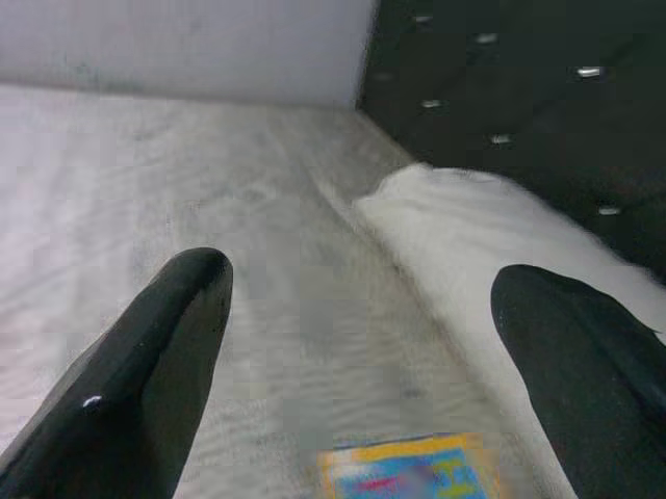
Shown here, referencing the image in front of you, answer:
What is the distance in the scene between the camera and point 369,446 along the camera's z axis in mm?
461

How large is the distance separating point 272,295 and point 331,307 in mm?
91

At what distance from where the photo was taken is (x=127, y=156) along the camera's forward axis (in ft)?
2.885

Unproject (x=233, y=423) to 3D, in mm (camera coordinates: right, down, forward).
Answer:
(-111, 188, 451)

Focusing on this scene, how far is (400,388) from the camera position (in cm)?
54.2

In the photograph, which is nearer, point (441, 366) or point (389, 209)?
point (441, 366)

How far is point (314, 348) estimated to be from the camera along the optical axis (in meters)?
0.564

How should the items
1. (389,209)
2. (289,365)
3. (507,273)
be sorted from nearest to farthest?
(507,273) < (289,365) < (389,209)

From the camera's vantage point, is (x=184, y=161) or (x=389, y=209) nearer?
(x=389, y=209)

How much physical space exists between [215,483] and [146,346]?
406 mm

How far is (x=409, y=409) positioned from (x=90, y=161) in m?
0.763

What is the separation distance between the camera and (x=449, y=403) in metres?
0.540

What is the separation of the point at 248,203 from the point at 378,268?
29.1 centimetres

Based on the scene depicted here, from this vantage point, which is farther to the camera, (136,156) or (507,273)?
(136,156)

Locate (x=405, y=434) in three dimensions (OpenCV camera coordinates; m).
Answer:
(0.080, 0.215, 0.488)

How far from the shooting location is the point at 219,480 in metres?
0.402

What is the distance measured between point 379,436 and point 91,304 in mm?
400

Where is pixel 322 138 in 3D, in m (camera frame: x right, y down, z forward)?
(-0.041, -0.313, 1.175)

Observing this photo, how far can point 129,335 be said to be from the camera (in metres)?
0.065

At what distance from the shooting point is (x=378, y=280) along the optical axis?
2.367ft

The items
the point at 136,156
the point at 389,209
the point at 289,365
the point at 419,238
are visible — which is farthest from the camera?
the point at 136,156

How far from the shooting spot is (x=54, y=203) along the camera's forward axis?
0.698 metres

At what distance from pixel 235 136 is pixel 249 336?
0.673 metres
